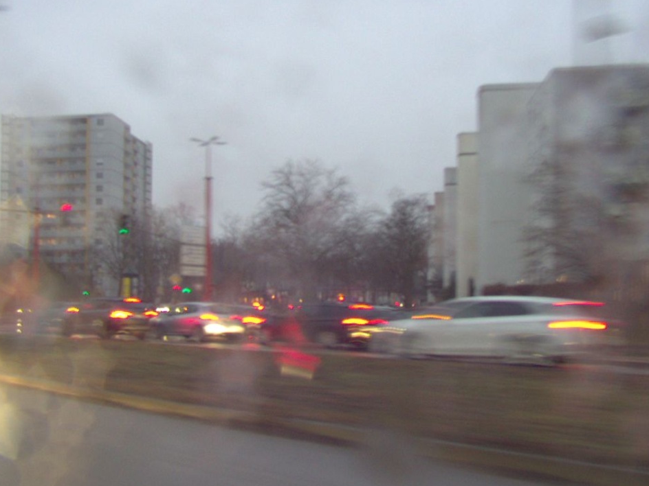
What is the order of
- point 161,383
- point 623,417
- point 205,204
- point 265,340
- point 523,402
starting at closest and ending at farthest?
1. point 623,417
2. point 523,402
3. point 161,383
4. point 265,340
5. point 205,204

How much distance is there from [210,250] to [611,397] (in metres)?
38.1

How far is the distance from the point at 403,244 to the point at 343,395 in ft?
137

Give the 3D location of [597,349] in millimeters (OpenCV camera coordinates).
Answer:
(4416, 1703, 11406)

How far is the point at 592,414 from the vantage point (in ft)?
28.5

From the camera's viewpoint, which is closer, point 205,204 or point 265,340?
point 265,340

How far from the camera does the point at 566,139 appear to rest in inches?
2127

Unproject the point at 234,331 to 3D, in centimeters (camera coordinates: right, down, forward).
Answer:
(-341, 323, 2553)

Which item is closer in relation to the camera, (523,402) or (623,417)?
(623,417)

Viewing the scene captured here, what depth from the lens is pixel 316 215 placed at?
67.7 meters

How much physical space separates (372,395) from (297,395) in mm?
1406

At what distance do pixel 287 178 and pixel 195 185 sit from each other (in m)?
28.6

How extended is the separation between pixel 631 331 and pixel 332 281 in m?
50.0

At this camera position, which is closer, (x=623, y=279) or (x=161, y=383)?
(x=161, y=383)

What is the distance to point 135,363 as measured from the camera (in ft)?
48.6

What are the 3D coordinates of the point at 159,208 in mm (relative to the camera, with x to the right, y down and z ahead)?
(-10386, -2139, 42546)

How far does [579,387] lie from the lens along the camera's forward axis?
10744 mm

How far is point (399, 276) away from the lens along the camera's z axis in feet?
192

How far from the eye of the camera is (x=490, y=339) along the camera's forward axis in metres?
14.5

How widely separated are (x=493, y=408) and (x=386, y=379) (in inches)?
126

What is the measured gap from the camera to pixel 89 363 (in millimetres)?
14385

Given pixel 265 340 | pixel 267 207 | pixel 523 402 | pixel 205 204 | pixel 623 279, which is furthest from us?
pixel 267 207

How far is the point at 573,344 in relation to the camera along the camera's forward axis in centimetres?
1342
